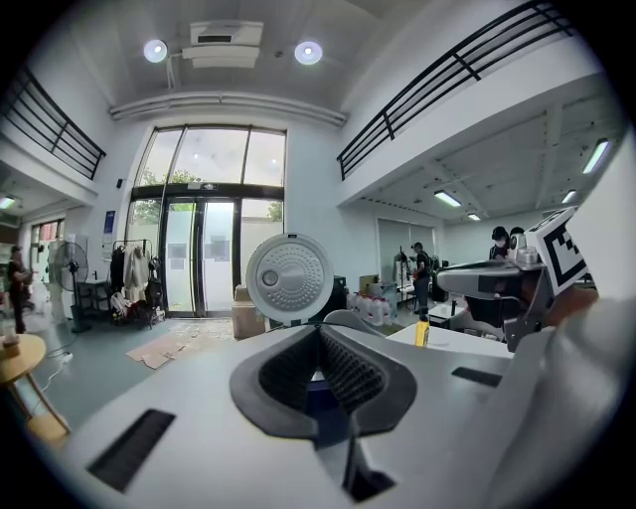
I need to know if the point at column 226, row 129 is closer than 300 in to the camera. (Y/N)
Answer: Y
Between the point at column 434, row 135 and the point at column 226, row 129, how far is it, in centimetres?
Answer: 452.8 cm
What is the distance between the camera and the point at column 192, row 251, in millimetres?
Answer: Close to 2595 mm.
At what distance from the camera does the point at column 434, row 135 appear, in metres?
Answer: The point at column 434, row 135 sits about 1.247 m away.
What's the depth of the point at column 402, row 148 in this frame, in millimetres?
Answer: Looks like 1726 mm.
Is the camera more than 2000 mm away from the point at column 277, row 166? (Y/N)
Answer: Y
